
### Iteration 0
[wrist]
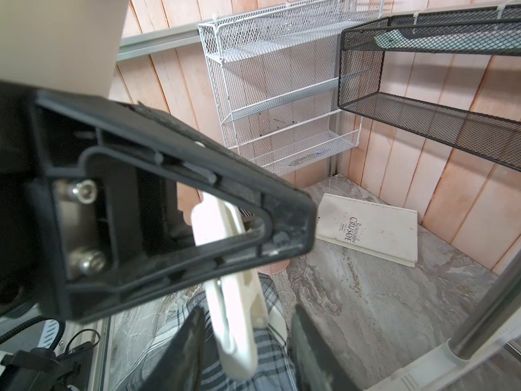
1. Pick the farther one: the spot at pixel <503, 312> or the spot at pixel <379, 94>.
The spot at pixel <379, 94>.
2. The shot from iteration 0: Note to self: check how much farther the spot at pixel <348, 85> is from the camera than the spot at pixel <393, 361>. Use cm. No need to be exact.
Around 13 cm.
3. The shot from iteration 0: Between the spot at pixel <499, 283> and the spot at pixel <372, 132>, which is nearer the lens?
The spot at pixel <499, 283>.

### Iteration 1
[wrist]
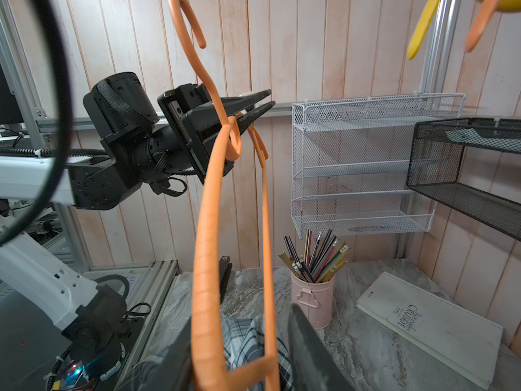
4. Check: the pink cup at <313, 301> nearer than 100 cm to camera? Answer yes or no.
Yes.
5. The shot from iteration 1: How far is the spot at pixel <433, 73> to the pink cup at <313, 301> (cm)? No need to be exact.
Around 59 cm.
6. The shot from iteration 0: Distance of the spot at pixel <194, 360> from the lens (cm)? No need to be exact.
Around 7 cm.
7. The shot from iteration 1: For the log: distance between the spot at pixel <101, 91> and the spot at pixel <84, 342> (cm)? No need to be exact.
Around 37 cm.
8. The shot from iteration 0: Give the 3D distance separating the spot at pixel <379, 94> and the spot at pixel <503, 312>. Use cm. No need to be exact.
Around 40 cm.
